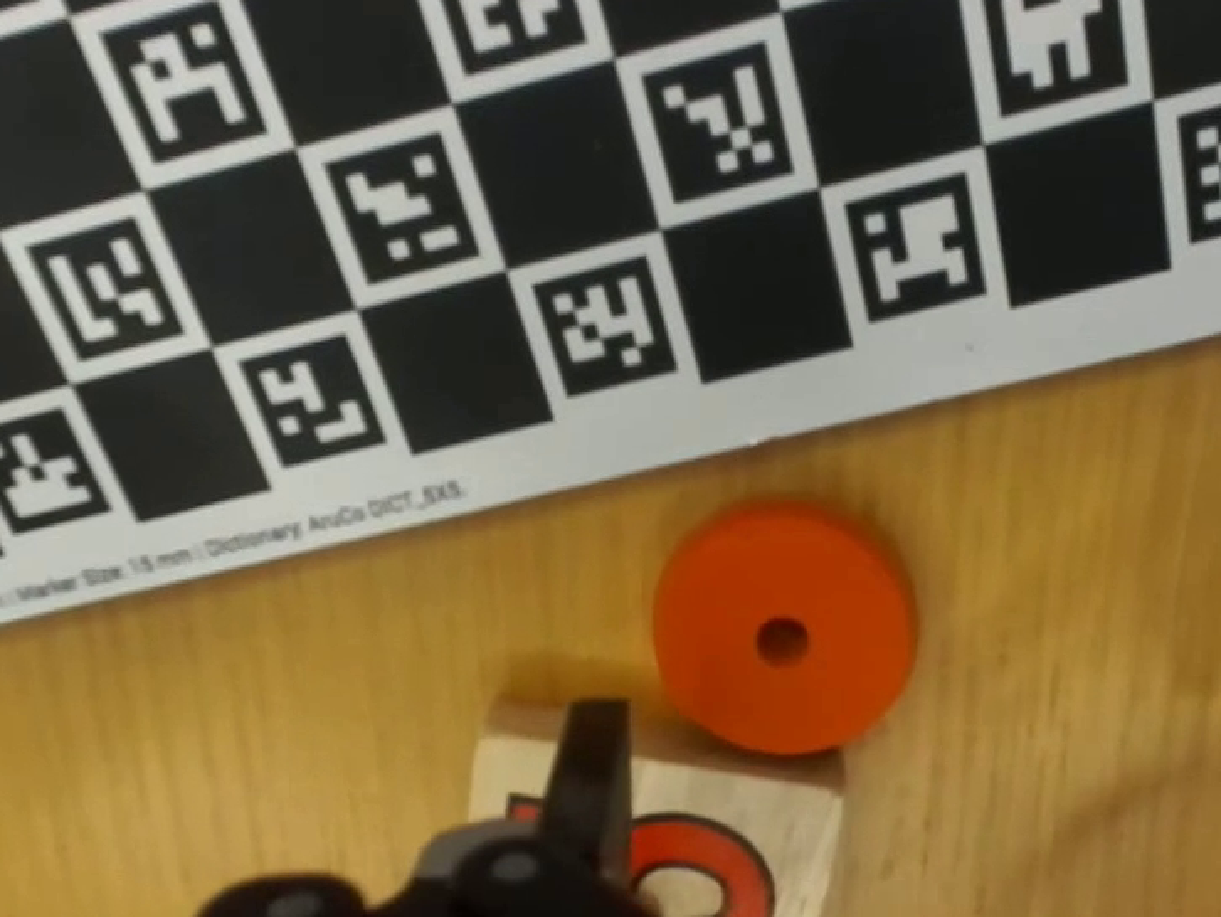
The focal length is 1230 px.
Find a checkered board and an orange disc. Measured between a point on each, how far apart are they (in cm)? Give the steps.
Checkered board: pixel (199, 266), depth ≈ 15.4 cm
Orange disc: pixel (782, 606), depth ≈ 16.6 cm
Gap in the image plane ≈ 8.5 cm
Depth gap = 16.6 - 15.4 = 1.2 cm
Straight-line distance = sqrt(gap in the image plane^2 + depth gap^2) = sqrt(8.5^2 + 1.2^2) = 8.6 cm
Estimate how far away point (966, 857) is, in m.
0.190
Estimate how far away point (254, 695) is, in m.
0.185
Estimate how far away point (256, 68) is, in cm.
14.4
